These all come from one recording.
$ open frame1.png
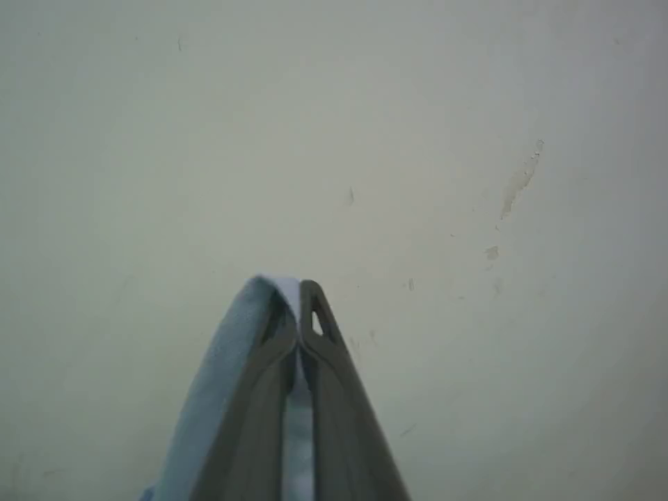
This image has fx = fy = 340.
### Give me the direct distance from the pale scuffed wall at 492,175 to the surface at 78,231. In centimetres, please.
41.6 centimeters

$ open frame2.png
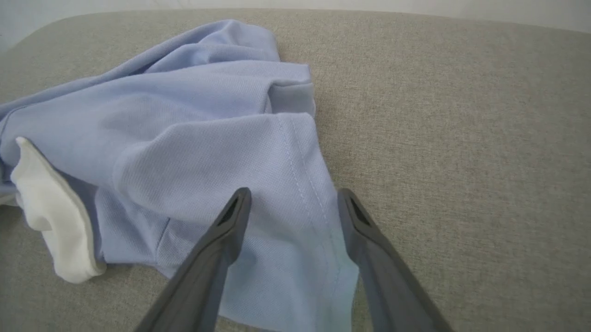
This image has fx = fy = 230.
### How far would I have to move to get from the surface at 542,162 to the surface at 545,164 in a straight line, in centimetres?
0.2 centimeters

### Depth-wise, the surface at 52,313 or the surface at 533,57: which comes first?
the surface at 52,313

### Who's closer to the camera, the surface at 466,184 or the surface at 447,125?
the surface at 466,184

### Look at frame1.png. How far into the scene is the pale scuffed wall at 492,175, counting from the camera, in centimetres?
37.7 centimeters

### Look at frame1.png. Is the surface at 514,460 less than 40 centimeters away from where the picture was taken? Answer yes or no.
no

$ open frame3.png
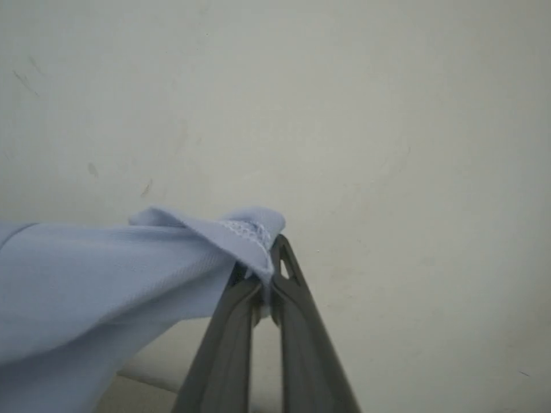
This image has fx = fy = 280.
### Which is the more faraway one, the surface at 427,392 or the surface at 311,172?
the surface at 427,392

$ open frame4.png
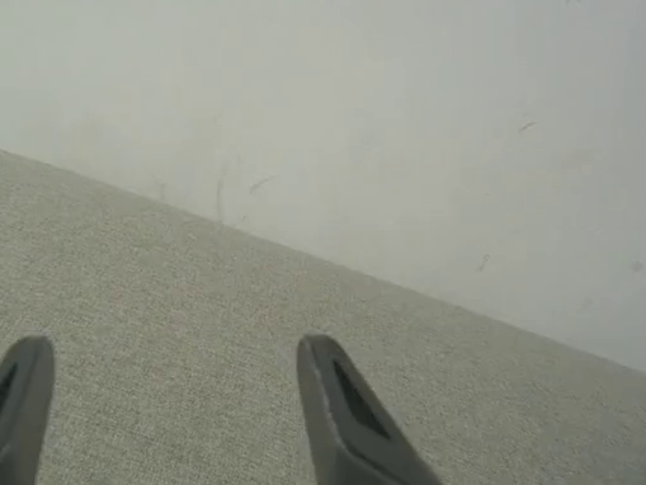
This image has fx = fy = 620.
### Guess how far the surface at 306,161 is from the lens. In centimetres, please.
61.4 centimeters

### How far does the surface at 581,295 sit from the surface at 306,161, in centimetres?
29.5 centimeters

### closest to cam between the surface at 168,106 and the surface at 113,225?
the surface at 113,225

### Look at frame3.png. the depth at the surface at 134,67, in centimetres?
26.3 centimeters

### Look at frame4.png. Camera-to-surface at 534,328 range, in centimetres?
67.5 centimeters

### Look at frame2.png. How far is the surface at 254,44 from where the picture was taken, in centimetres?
22.8 centimeters

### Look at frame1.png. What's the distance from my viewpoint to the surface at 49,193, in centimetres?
28.2 centimeters

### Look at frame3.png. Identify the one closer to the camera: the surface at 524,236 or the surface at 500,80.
the surface at 500,80

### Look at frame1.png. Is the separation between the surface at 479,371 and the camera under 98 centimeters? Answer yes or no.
yes

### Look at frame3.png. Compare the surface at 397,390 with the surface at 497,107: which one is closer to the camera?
the surface at 497,107

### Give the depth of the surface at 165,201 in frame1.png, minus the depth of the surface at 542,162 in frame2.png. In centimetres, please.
13.7 centimeters

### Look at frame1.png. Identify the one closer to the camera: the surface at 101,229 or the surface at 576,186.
the surface at 101,229

